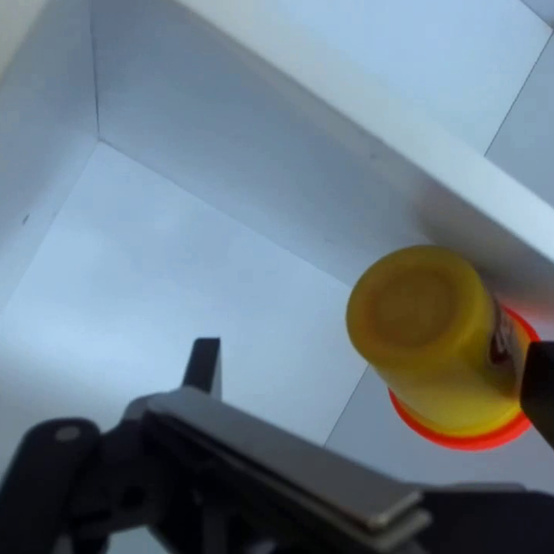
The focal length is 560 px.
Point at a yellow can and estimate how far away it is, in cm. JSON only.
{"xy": [438, 337], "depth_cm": 14.6}
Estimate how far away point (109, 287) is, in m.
0.359
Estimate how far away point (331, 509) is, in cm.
8.1
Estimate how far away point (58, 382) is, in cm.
35.6
